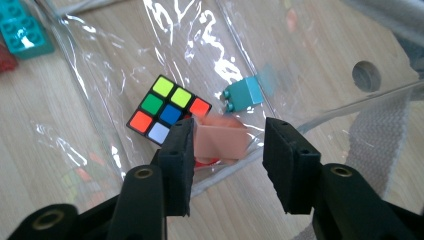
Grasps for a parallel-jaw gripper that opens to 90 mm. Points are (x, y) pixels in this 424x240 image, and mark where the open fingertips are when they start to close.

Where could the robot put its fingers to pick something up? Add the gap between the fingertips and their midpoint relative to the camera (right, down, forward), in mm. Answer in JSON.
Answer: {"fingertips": [[234, 71], [247, 125]], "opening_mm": 68, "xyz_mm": [34, -26, 259]}

